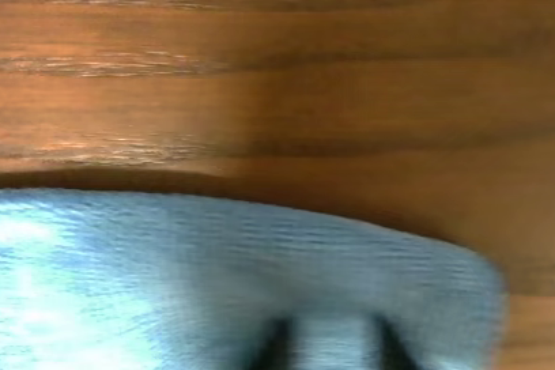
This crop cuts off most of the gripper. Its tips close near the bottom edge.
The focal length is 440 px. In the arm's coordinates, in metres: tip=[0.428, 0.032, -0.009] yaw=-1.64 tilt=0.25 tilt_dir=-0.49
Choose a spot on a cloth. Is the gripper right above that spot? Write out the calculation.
Cloth: at (95, 301)
Going straight down, the gripper lands at: (331, 353)
Error right in the picture ≈ -0.047 m
Error up in the picture ≈ 0.014 m
Picture right, in the arm's axes = (cos(yaw), sin(yaw)) = (cos(-1.64), sin(-1.64)) = (-0.069, -0.998)
Picture up, in the arm's axes = (-sin(yaw), cos(yaw)) = (0.998, -0.069)
Move = error right * picture right + error up * picture up = -0.047 * (-0.069, -0.998) + 0.014 * (0.998, -0.069) = (0.017, 0.046) m
New position = tip + move = (0.428, 0.032) + (0.017, 0.046) = (0.445, 0.078) m
Length of the move = sqrt(0.017^2 + 0.046^2) = 0.049 m
Lined up (within 0.02 m)? 0.049 >= 0.02, so no
